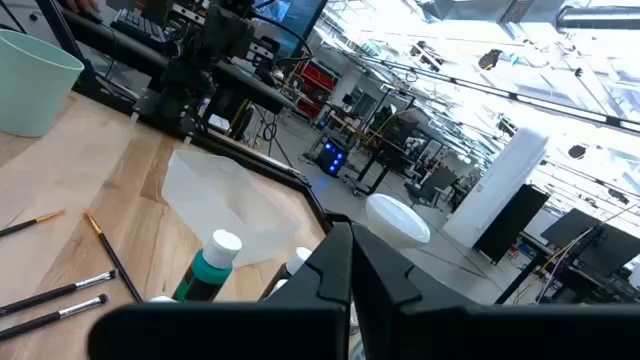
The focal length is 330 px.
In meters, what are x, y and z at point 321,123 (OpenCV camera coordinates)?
(0.007, -0.984, 5.517)

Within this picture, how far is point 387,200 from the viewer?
17.80 inches

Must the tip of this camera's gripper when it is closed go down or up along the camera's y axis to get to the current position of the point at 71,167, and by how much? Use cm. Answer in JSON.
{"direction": "up", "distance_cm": 3.6}

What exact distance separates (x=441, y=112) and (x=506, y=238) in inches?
89.05

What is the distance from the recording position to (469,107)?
540.6 centimetres

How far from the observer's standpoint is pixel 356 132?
5330 mm

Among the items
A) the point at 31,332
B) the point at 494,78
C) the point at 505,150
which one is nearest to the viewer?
the point at 31,332

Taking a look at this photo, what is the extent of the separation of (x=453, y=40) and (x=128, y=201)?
600.8 cm

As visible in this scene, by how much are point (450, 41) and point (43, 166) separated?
6.041m

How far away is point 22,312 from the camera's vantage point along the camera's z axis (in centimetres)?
23.1

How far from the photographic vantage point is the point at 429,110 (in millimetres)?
5542

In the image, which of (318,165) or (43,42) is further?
(318,165)

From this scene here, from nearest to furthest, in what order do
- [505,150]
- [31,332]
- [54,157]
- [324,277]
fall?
[324,277], [31,332], [54,157], [505,150]

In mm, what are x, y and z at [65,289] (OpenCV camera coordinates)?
(-206, 87, 259)

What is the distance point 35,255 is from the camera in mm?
275

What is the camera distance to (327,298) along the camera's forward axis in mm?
60

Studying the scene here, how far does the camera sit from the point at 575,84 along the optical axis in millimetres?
4455

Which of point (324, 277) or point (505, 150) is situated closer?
point (324, 277)

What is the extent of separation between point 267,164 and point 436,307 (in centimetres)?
81.4

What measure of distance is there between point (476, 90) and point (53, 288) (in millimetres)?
5992

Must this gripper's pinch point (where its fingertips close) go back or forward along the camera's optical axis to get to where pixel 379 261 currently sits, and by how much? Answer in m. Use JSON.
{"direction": "back", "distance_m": 0.033}

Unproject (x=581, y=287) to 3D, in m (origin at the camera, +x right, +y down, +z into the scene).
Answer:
(2.267, 0.923, 2.790)

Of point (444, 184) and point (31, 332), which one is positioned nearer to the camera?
point (31, 332)

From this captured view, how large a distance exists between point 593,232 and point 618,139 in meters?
2.539

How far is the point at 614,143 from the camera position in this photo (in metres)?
4.443

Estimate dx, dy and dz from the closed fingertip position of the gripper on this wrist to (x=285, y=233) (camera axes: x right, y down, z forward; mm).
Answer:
(-60, 54, 342)

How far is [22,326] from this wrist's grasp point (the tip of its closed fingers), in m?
0.258
